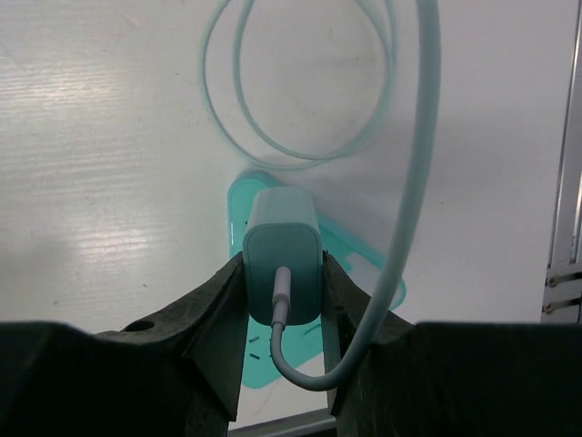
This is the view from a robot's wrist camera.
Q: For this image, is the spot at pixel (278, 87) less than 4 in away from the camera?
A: No.
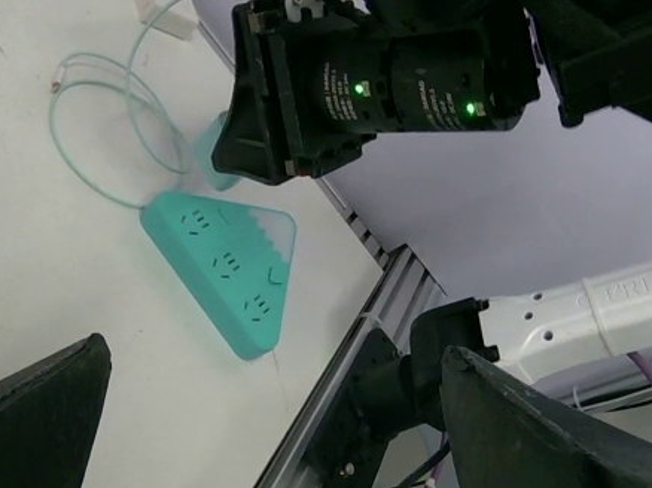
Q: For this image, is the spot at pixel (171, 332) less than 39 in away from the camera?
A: Yes.
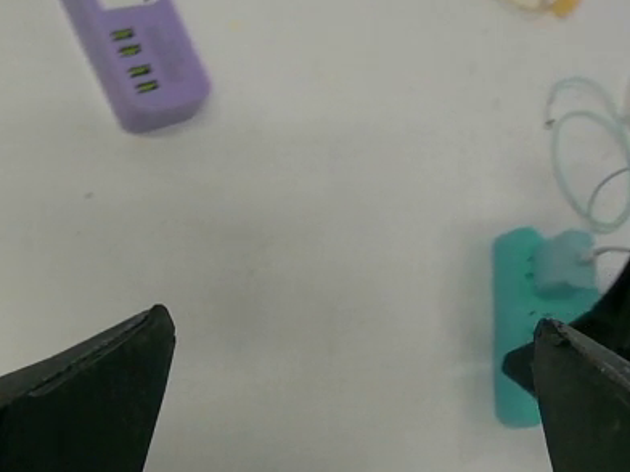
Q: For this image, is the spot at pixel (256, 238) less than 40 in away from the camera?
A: Yes.
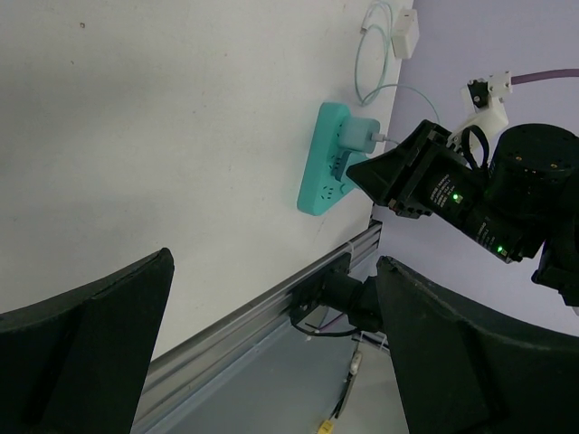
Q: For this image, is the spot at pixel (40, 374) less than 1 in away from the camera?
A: No.
